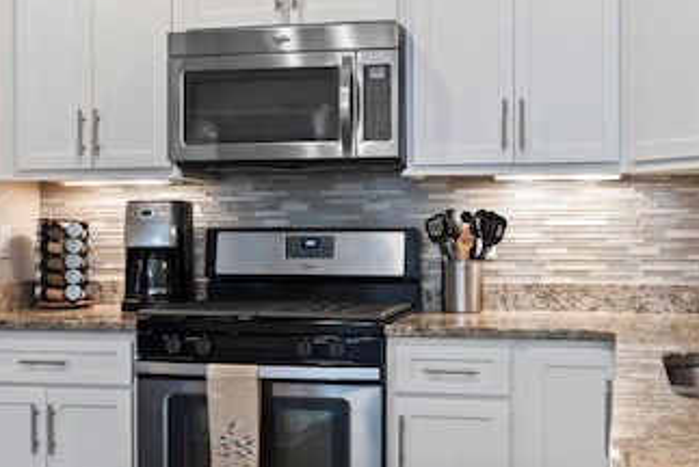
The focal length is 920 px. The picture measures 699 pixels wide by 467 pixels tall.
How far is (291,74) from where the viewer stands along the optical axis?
307cm

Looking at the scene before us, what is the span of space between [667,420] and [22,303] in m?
2.85

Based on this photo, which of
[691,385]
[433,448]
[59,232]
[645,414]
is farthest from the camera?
[59,232]

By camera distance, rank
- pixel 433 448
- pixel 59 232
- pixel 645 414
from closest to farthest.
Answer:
pixel 645 414 → pixel 433 448 → pixel 59 232

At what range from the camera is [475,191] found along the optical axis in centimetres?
332

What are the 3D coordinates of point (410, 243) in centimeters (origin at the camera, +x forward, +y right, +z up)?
(330, 22, -4)

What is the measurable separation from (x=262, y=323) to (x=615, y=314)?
121cm

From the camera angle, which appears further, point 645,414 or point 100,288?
point 100,288

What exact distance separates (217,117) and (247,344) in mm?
797

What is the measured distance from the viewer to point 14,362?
308 cm

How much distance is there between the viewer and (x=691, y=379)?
2123 mm

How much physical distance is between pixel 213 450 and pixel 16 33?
1720 mm

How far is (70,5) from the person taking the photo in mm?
3374

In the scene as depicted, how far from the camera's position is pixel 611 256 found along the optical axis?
3211 mm

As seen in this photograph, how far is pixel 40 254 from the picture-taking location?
11.1ft

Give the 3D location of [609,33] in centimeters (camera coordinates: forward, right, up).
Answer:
(293, 83, 64)

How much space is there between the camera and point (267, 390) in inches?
111

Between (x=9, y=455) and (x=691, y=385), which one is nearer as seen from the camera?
(x=691, y=385)

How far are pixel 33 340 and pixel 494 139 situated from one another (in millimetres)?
1643

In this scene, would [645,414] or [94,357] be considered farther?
[94,357]

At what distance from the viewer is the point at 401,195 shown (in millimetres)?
3368

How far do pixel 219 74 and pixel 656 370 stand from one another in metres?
1.84

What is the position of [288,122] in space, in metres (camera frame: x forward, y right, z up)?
(3.07, -0.20, 0.37)
